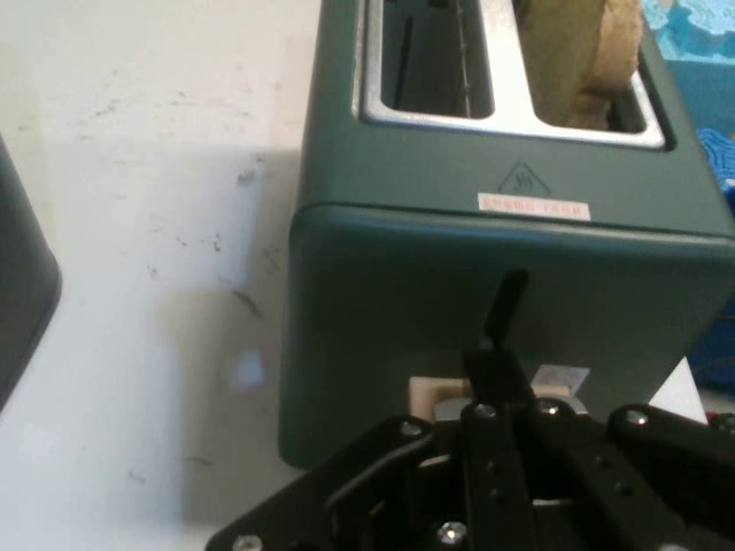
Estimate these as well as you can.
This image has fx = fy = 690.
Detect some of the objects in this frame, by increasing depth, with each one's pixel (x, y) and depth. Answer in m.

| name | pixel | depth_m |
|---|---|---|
| green toaster | [436, 217] | 0.185 |
| bread slice | [579, 55] | 0.240 |
| dark gray object | [30, 278] | 0.316 |

